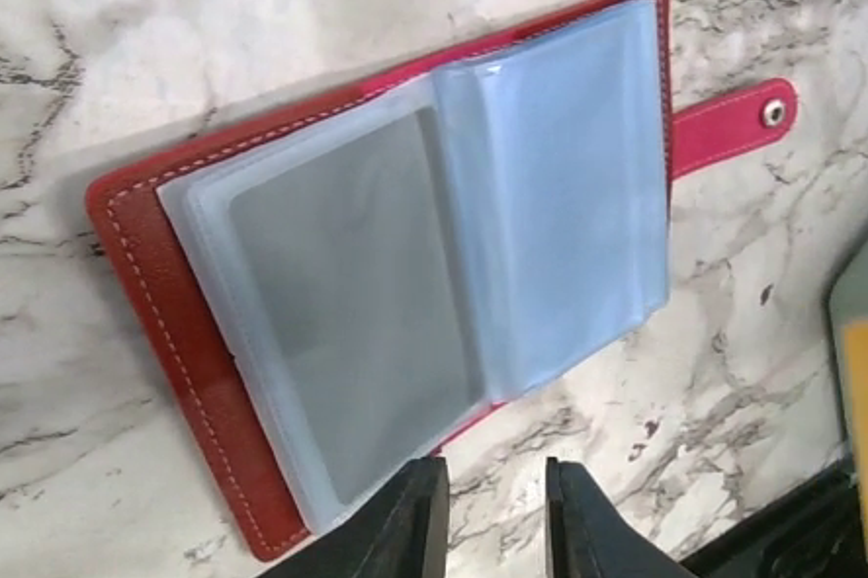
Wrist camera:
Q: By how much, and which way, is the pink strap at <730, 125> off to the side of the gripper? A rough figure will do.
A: 7 cm right
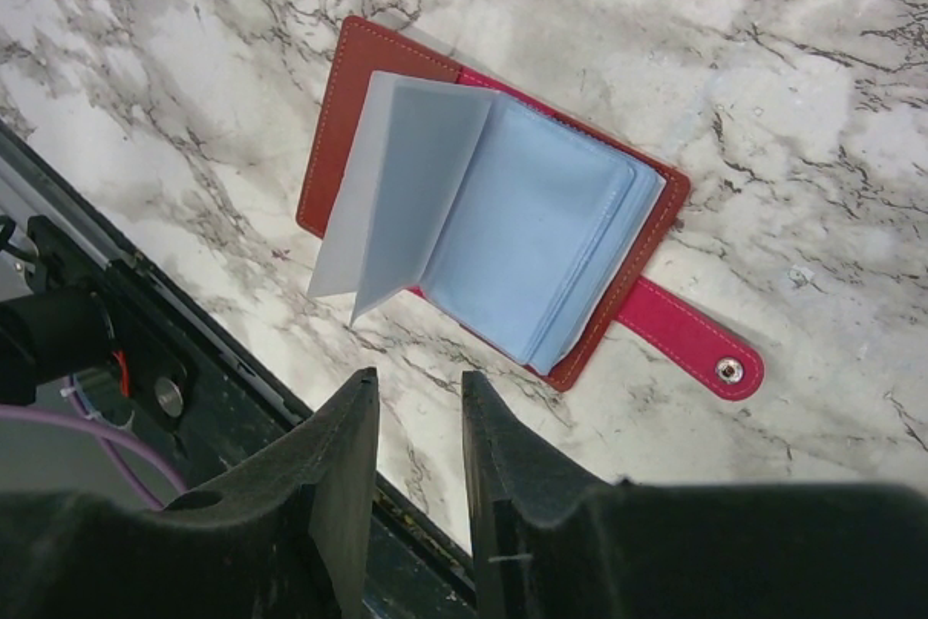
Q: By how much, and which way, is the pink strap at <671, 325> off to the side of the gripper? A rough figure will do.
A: 9 cm right
